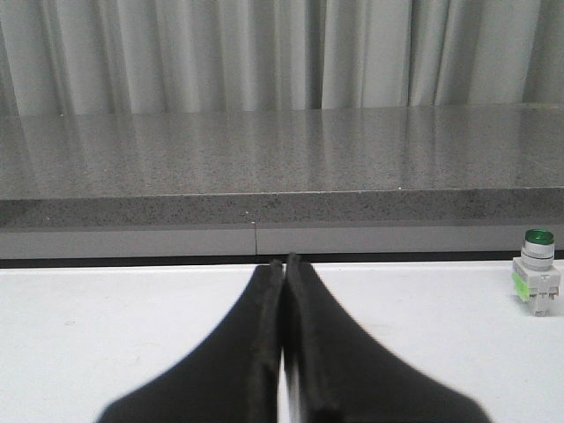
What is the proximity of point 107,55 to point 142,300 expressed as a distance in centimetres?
83.4

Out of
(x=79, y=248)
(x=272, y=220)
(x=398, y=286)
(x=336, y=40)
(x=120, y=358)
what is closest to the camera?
(x=120, y=358)

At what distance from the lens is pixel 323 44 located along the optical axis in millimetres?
1062

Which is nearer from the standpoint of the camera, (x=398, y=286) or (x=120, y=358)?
(x=120, y=358)

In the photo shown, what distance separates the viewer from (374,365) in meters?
0.068

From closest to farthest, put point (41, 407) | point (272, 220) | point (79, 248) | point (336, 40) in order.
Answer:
point (41, 407) → point (272, 220) → point (79, 248) → point (336, 40)

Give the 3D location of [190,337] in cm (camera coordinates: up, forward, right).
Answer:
(-14.2, 42.1, -8.9)

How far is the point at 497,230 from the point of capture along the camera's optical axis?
1.701ft

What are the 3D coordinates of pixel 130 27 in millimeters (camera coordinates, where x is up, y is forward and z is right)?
(396, 1052, -367)

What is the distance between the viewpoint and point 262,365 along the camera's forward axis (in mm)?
69

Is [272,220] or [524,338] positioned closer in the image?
[524,338]

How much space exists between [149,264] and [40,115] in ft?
2.606

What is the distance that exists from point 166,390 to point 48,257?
0.592 m

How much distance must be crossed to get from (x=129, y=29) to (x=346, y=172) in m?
0.748

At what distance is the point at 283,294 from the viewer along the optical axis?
0.351ft

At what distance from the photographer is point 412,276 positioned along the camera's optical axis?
0.511 m

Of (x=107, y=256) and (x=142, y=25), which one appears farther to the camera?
(x=142, y=25)

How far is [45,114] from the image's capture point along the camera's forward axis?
1.153m

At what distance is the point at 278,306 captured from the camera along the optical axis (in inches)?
3.92

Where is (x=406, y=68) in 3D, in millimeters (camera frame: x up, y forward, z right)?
(302, 1060, 303)

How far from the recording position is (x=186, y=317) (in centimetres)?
45.2

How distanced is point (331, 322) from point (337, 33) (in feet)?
3.441

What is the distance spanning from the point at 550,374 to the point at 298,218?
28.7cm
